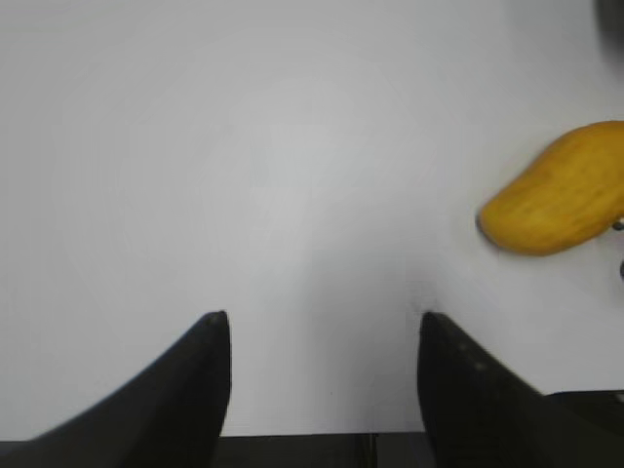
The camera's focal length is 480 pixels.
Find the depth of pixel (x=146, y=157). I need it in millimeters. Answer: ~376 mm
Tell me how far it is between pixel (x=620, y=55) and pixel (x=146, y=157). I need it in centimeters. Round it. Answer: ~39 cm
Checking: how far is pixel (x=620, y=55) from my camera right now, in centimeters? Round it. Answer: ~39 cm
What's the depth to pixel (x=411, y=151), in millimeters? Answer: ~381 mm
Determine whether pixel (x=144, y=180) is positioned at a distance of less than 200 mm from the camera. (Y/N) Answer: N
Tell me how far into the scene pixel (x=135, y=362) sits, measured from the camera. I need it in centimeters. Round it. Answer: ~36 cm
